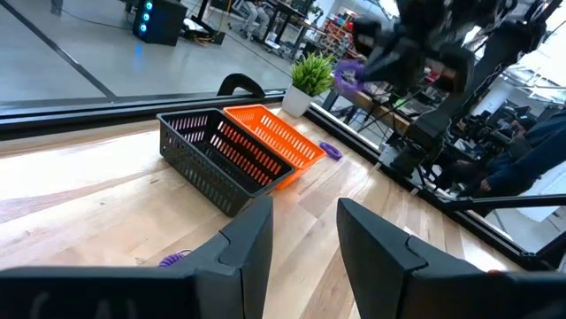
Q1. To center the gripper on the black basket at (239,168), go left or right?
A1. Left.

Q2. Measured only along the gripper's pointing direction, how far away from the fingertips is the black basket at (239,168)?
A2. About 12 in.

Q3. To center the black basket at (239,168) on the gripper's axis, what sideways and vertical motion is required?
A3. Left: 3 in / down: 4 in.

